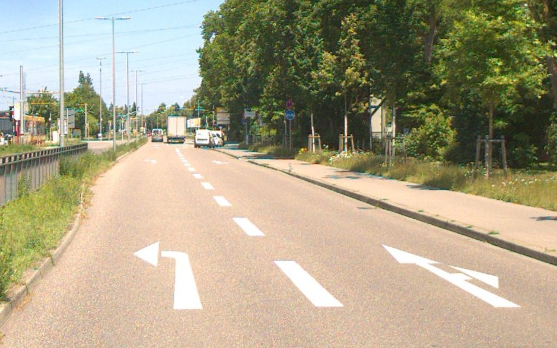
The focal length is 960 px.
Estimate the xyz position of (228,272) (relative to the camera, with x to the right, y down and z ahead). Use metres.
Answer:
(-0.56, 1.04, 10.69)

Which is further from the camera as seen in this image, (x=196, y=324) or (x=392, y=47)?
(x=392, y=47)

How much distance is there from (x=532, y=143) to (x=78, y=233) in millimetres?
24874

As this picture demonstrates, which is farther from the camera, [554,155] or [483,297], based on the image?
[554,155]

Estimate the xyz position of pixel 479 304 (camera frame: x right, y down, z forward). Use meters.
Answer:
(1.83, 1.13, 9.10)

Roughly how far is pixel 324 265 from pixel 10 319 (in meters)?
4.62

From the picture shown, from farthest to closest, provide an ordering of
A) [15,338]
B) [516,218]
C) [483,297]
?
[516,218], [483,297], [15,338]

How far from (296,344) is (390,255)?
5.63 meters

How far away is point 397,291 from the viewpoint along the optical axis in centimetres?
969

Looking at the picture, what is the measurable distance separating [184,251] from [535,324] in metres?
5.61

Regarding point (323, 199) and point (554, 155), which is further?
point (554, 155)

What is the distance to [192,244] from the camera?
522 inches

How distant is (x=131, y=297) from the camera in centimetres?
893

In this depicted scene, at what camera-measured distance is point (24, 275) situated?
929 centimetres

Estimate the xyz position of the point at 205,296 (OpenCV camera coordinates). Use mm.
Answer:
(-689, 1097, 9062)

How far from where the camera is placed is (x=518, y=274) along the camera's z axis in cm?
1102

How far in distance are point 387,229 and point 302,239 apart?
2.30 m

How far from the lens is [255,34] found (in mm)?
78176

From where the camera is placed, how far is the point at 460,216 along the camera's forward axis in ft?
55.9

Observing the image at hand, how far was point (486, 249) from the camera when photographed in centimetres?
1350

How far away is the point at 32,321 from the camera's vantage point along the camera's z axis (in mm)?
7711

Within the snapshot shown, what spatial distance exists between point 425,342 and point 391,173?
24.0 meters

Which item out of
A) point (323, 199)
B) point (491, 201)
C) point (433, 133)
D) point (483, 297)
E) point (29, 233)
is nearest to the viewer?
point (483, 297)
